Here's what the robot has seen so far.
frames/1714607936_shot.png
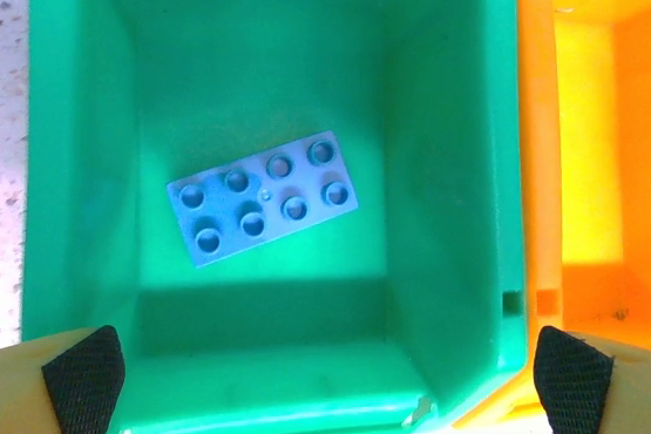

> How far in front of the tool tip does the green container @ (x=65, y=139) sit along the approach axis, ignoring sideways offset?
2.4 centimeters
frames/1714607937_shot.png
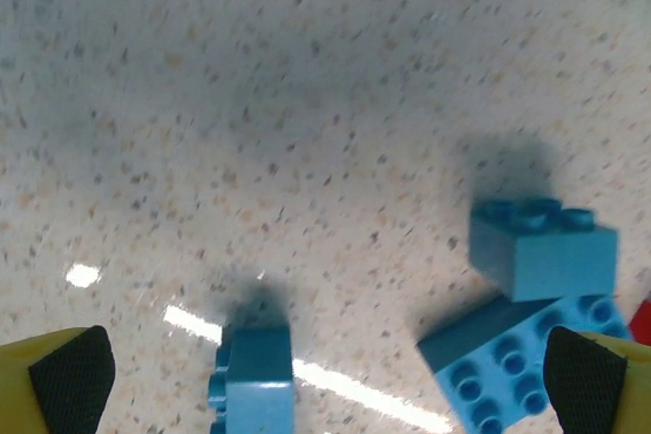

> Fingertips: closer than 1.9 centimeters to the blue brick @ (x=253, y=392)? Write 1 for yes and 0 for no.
0
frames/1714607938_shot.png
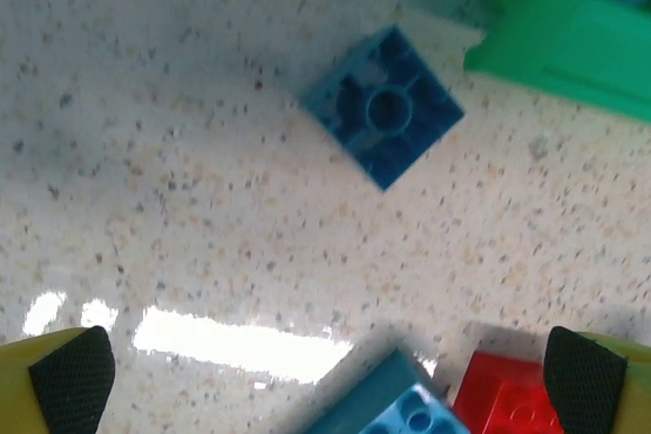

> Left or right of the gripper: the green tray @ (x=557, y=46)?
right
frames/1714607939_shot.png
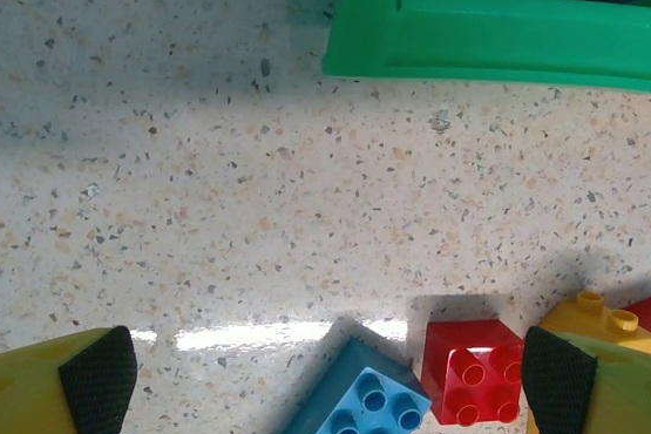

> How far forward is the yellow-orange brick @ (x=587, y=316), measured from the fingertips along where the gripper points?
6.7 centimeters
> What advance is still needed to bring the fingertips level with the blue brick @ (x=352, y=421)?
3.5 centimeters
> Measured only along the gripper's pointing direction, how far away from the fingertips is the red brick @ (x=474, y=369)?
4.8 centimeters
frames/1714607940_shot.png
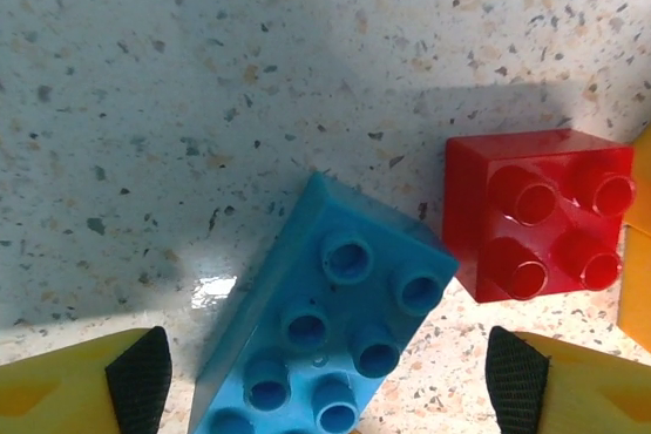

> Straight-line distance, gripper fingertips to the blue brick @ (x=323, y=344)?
0.7 centimeters
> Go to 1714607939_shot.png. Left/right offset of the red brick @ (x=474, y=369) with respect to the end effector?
right by 5.2 centimeters
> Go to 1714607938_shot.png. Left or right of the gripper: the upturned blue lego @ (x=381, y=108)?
right
